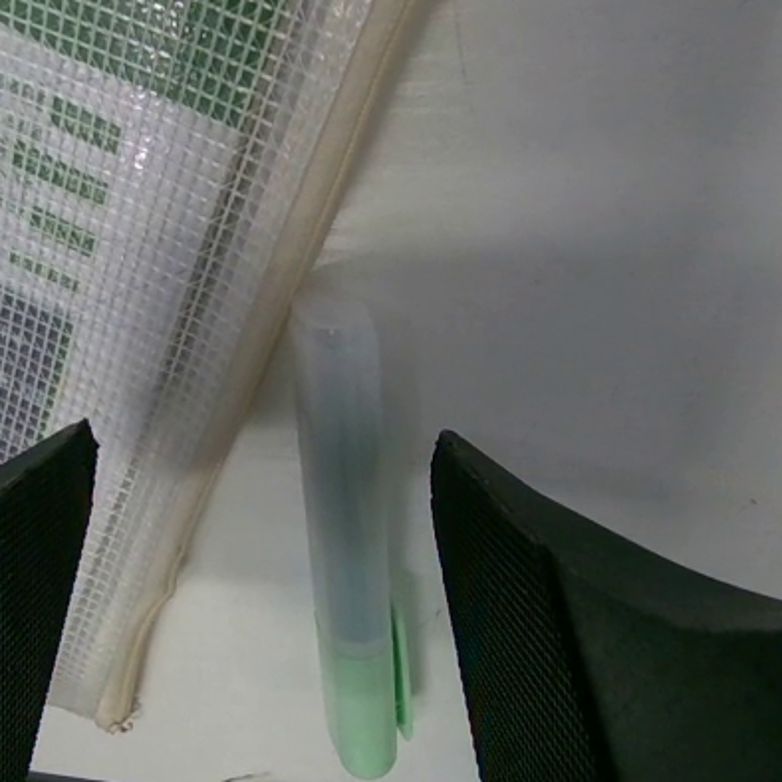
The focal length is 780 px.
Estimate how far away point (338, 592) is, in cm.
16.3
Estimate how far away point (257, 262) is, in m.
0.141
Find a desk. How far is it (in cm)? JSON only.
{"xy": [689, 167], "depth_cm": 12.7}
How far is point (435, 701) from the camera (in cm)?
19.4
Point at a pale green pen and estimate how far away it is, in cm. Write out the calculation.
Location: (348, 562)
Opposite edges: (308, 539), (387, 532)
Size in pixels = sqrt((387 - 308)**2 + (539 - 532)**2) = 79 px
Physical size ~ 1.7 cm
Depth = focal length * physical size / size in pixels = 780 * 1.7 / 79 = 16.8 cm
